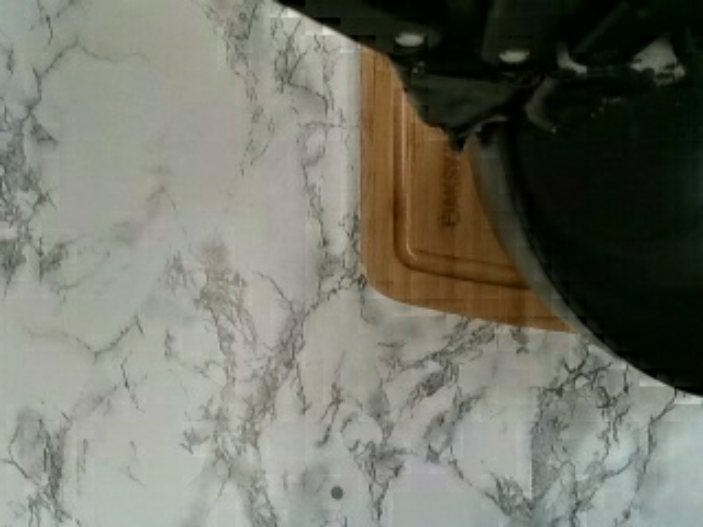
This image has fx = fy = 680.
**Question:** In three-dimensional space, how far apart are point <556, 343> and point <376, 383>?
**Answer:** The distance is about 8.3 centimeters.

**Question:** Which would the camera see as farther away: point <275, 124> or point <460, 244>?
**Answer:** Point <275, 124> is deeper.

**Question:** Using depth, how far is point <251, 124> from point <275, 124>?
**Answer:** ~1.3 centimeters

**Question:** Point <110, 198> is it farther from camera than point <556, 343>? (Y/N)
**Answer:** Y

